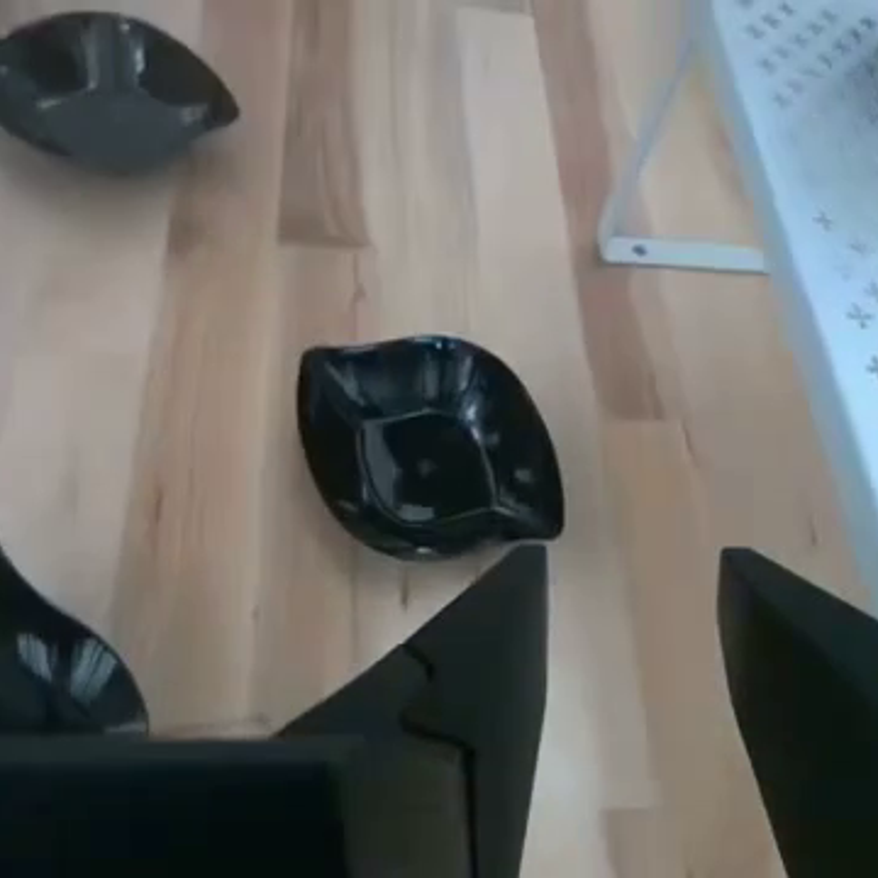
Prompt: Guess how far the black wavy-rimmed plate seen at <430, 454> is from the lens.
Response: ~0.285 m.

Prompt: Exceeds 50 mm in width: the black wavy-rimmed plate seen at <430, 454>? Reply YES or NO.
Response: YES.

